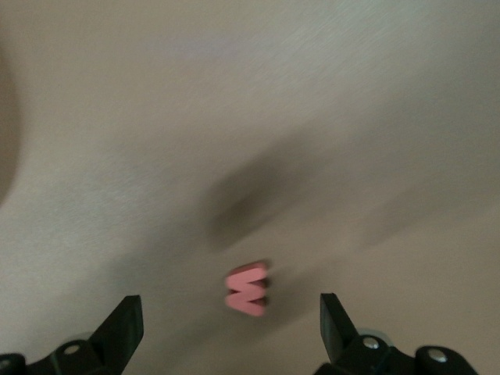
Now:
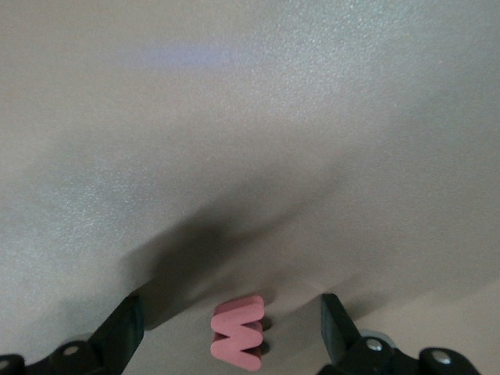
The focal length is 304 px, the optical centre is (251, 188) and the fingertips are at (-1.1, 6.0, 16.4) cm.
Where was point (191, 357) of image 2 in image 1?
[208, 306]
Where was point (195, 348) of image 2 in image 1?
[212, 299]
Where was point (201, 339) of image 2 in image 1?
[216, 292]
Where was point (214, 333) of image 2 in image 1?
[227, 289]
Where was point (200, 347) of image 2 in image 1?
[216, 298]
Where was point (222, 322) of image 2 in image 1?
[234, 281]
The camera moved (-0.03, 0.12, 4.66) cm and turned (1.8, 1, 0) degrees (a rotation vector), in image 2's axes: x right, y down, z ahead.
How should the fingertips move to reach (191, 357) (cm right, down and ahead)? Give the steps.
Match in image 1: (208, 306)
Lens distortion: small
Corrected for the turn = (208, 306) rotated by (-1.8, -1, 0) degrees = (202, 317)
Disparity in y = 317 - 357 = -40 px
Pixels from centre = 317 - 188 = 129 px
Depth = (focal length × move down - pixels from centre × move ahead) / disparity = (304 × 0.12 - 129 × 4.66) / (-40) = (36.48 - 601.14) / (-40) = -564.66 / (-40) = 14.1 cm
Right of the camera = (x - centre x) × depth / focal length = (191 - 251) × 14.1 / 304 = -2.8 cm
Down from the camera = (y - centre y) × depth / focal length = (357 - 188) × 14.1 / 304 = 7.8 cm
From the fingertips = (right, down, depth) - fingertips = (-2.8, 7.8, 14.1) - (-1.1, 6.0, 16.4) = (-1.7, 1.8, -2.3) cm
Is that point where the fingertips would close? maybe
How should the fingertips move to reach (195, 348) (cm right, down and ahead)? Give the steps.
Match in image 1: (212, 299)
Lens distortion: small
Corrected for the turn = (212, 299) rotated by (-1.8, -1, 0) degrees = (206, 310)
Disparity in y = 310 - 348 = -38 px
Pixels from centre = 310 - 188 = 122 px
Depth = (focal length × move down - pixels from centre × move ahead) / disparity = (304 × 0.12 - 122 × 4.66) / (-38) = (36.48 - 568.52) / (-38) = -532.04 / (-38) = 14.0 cm
Right of the camera = (x - centre x) × depth / focal length = (195 - 251) × 14.0 / 304 = -2.6 cm
Down from the camera = (y - centre y) × depth / focal length = (348 - 188) × 14.0 / 304 = 7.4 cm
From the fingertips = (right, down, depth) - fingertips = (-2.6, 7.4, 14.0) - (-1.1, 6.0, 16.4) = (-1.5, 1.4, -2.4) cm
Is that point where the fingertips would close? maybe
